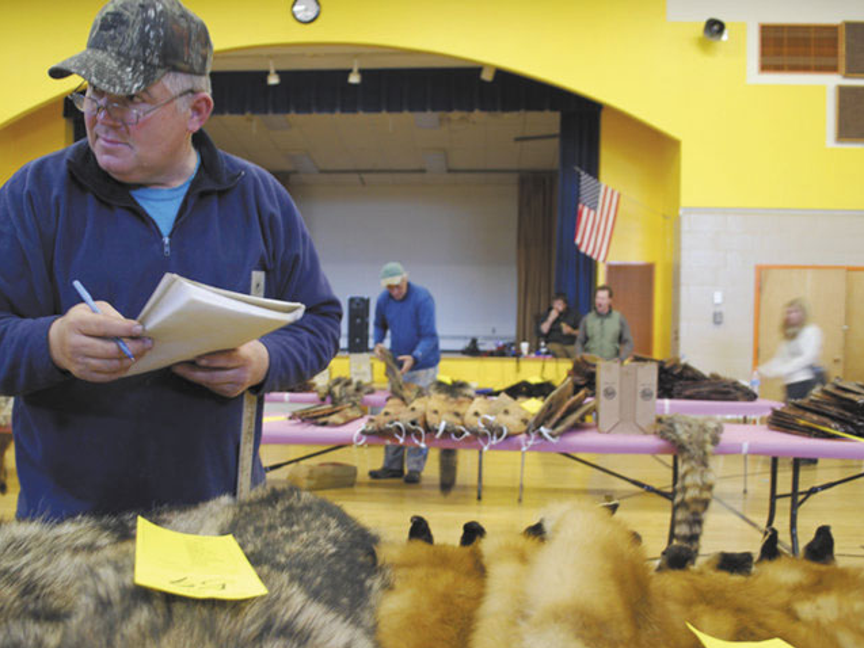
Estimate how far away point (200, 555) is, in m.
0.67
